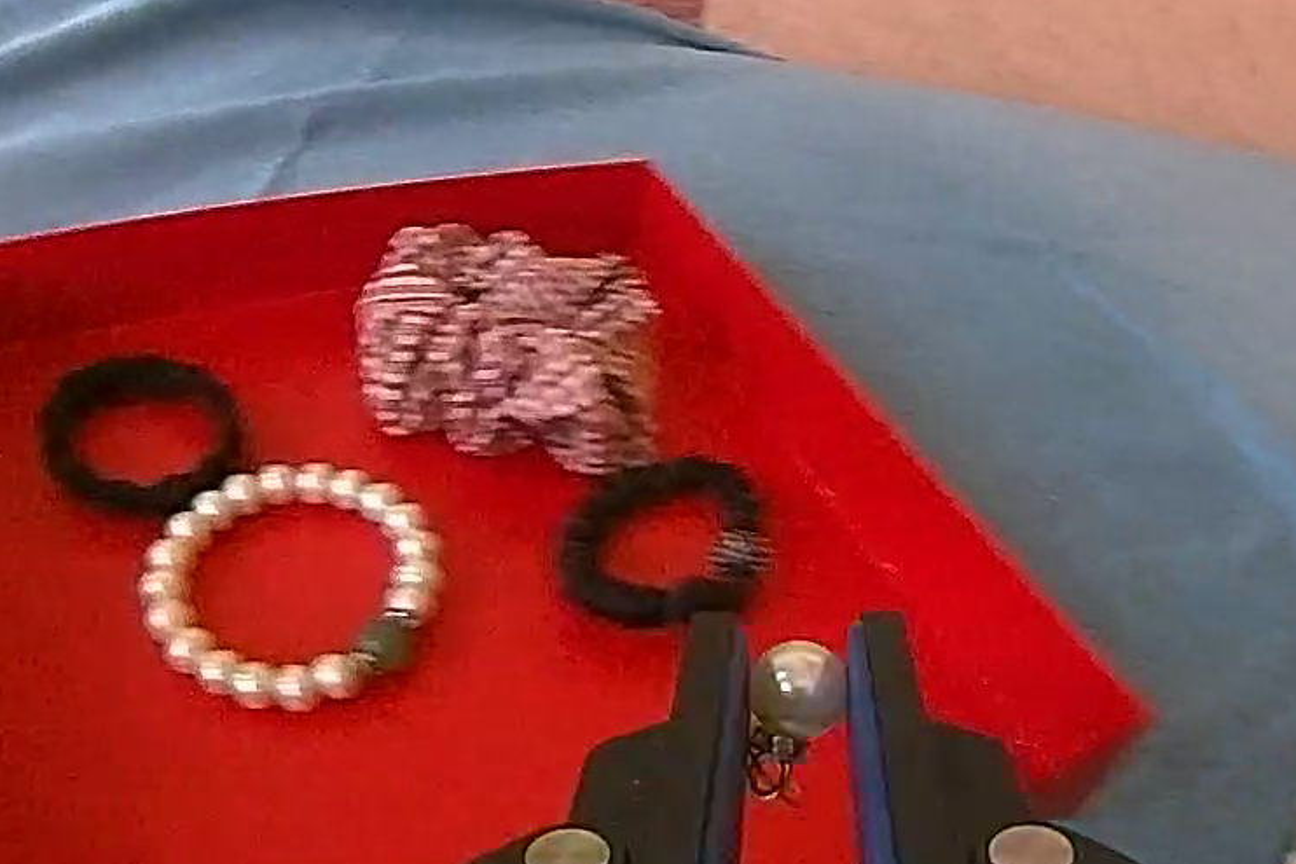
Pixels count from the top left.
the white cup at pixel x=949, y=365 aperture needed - not in view
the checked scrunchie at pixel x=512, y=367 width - 83 millimetres
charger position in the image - not in this picture
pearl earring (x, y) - x=800, y=690
